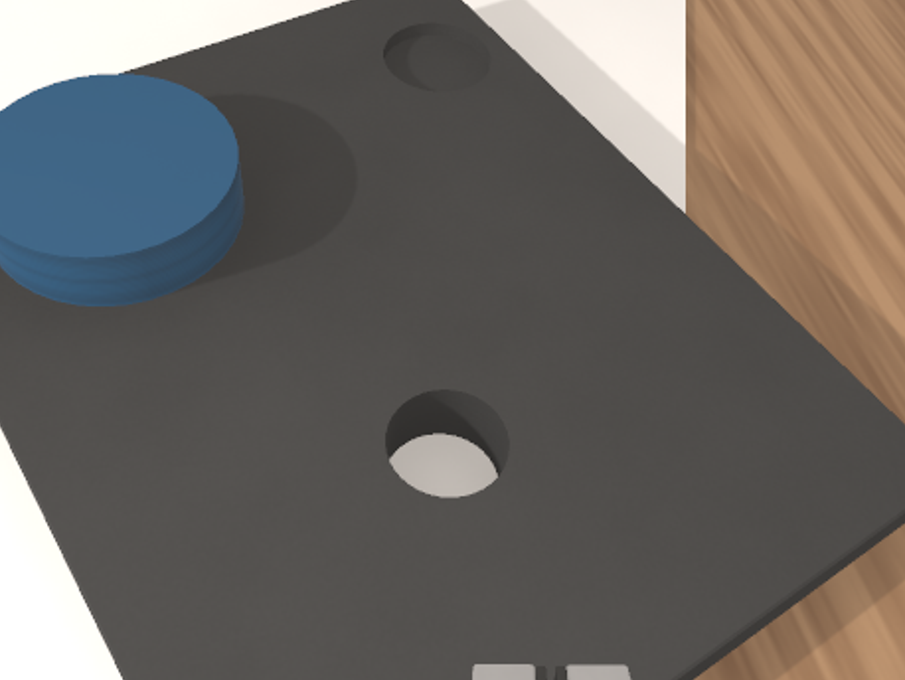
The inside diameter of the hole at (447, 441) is 0.021 m.
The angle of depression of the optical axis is 53°.
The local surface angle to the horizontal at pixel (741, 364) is 0°.
